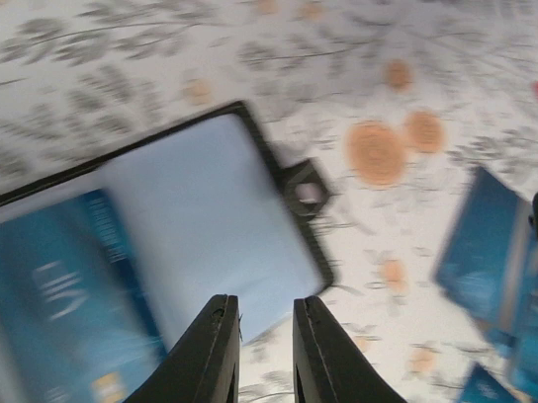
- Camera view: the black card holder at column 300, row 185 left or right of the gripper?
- Right
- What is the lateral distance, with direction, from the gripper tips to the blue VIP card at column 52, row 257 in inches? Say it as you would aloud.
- Three inches left
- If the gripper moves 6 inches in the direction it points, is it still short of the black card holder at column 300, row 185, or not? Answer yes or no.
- No
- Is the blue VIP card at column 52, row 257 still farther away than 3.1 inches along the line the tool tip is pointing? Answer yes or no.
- No
